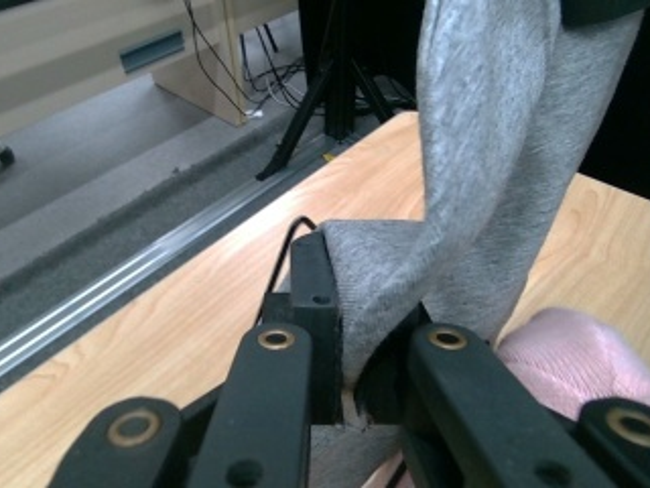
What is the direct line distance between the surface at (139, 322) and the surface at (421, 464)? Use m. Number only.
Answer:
0.34
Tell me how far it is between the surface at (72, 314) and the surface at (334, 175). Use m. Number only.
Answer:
0.87
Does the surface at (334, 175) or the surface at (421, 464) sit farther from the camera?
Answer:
surface at (334, 175)
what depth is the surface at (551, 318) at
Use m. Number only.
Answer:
0.17
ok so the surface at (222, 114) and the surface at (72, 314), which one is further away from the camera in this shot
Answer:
surface at (222, 114)
